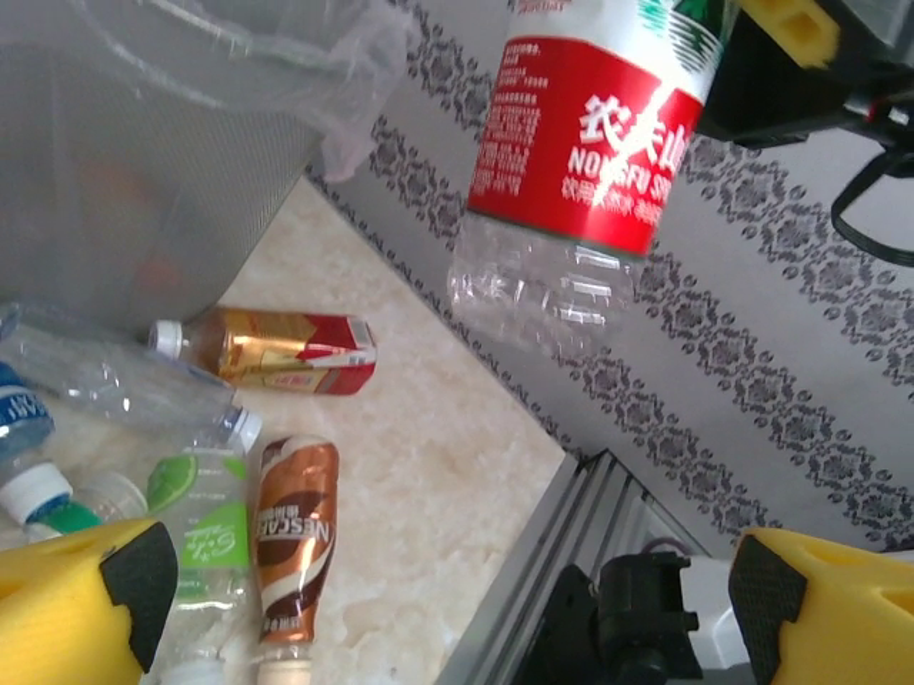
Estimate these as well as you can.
After spinning the image half a turn, is the bin near (163, 122) on the right-hand side?
yes
If something struck the blue bottle near (36, 488) on its left as seen in the photo, would the blue bottle near (36, 488) move toward the middle or the edge of the frame?
the middle
If the left side of the image is trimmed away right up to the gripper, is the blue bottle near (36, 488) removed?
yes
